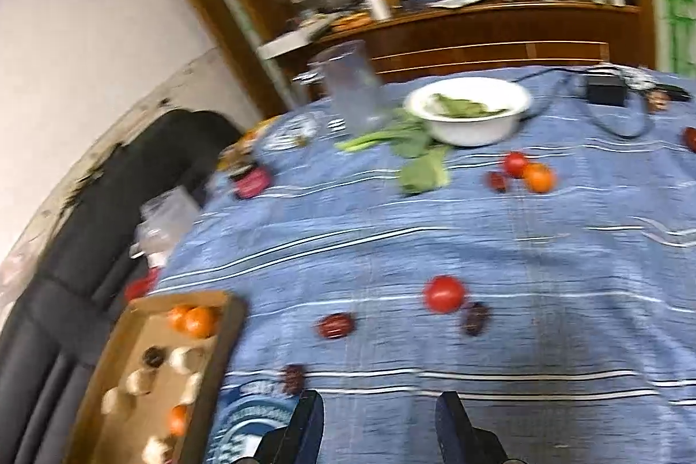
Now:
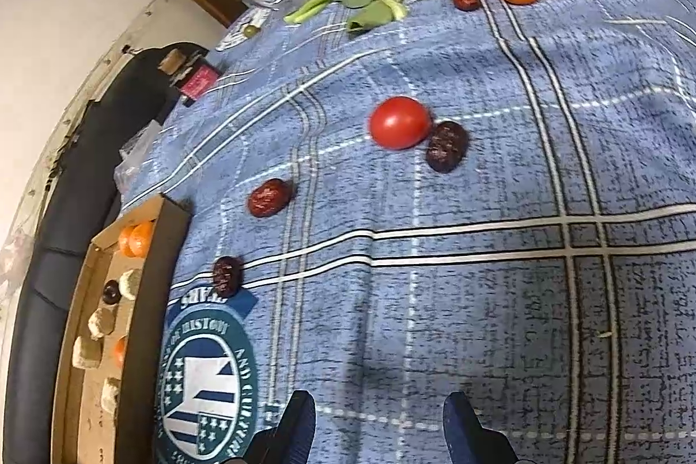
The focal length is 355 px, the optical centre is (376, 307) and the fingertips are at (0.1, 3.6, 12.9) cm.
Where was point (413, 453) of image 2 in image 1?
out of view
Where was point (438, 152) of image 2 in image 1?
[471, 323]
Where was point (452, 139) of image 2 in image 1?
[480, 314]
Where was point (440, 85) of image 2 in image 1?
[473, 265]
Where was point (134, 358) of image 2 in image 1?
[193, 426]
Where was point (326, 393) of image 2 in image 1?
out of view
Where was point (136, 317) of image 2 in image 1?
[200, 393]
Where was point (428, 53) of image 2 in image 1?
[470, 243]
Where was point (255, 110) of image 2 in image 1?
[320, 243]
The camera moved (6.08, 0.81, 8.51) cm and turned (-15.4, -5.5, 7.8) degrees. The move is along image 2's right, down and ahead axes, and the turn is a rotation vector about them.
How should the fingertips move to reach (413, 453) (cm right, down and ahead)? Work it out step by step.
In image 1: out of view, so can't triangulate
Depth ≈ 13.6 cm
Right of the camera ≈ 1.5 cm
Down from the camera ≈ 5.9 cm
From the fingertips = (right, down, depth) - fingertips = (1.5, 5.9, 13.6) - (0.1, 3.6, 12.9) = (1.4, 2.3, 0.7) cm
If I closed now, would that point be between the fingertips? no
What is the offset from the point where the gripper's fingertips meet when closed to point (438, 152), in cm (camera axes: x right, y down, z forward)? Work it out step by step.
In image 1: (471, 323)
Lens distortion: small
With the camera's turn undone = (471, 323) rotated by (15.4, 5.5, -7.8) degrees = (507, 209)
Shift in x = 507 - 438 = 69 px
Pixels from centre = 507 - 376 = 131 px
Depth = (focal length × move right - pixels from centre × move ahead) / shift = (355 × 6.08 - 131 × 8.51) / 69 = (2158.4 - 1114.81) / 69 = 1043.59 / 69 = 15.1 cm
Right of the camera ≈ 2.9 cm
Down from the camera ≈ -7.2 cm
From the fingertips = (right, down, depth) - fingertips = (2.9, -7.2, 15.1) - (0.1, 3.6, 12.9) = (2.8, -10.8, 2.2) cm
If I closed now, would that point be between the fingertips? no
